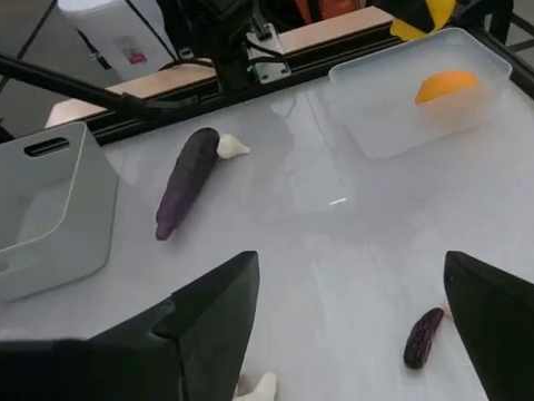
Someone wants to drag the yellow fruit near (445, 82) to the white garlic-like bulb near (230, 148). Do they drag it right or left in the picture?
left
Hey, are your fingertips off to the right of the small dark purple eggplant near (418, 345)? Answer yes or no.
No
To bring the white garlic-like bulb over to the yellow fruit near (445, 82), does the robot need to move it down or up in the image?
up
would the white garlic-like bulb travel farther from the camera or closer to it on its way to the small dark purple eggplant?
closer
